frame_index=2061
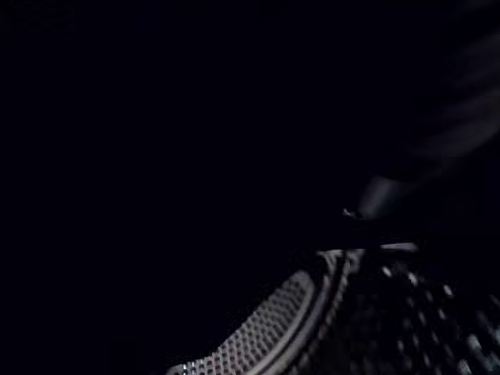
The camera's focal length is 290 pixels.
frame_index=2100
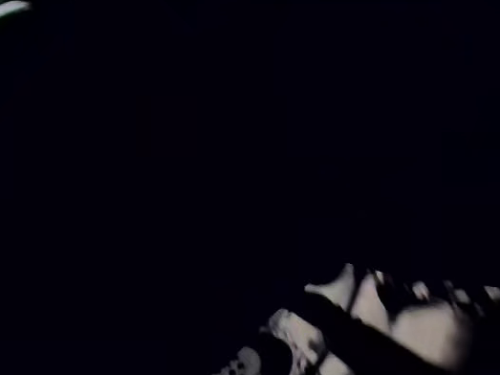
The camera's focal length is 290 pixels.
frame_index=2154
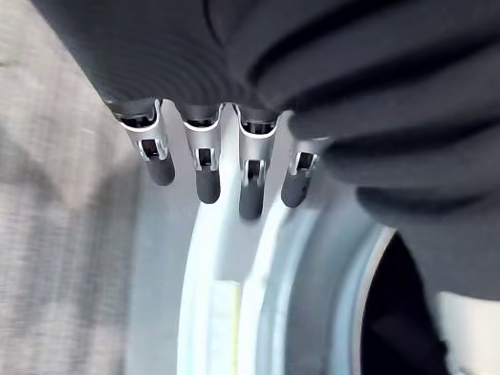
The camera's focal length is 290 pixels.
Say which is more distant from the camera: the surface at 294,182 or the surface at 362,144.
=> The surface at 294,182
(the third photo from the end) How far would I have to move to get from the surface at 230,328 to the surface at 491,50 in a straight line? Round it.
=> 8 cm
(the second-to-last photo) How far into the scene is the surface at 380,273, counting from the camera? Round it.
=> 29 cm
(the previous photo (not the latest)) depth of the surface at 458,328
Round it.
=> 25 cm
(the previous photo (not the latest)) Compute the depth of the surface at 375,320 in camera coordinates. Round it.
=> 27 cm
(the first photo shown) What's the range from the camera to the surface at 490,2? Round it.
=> 5 cm
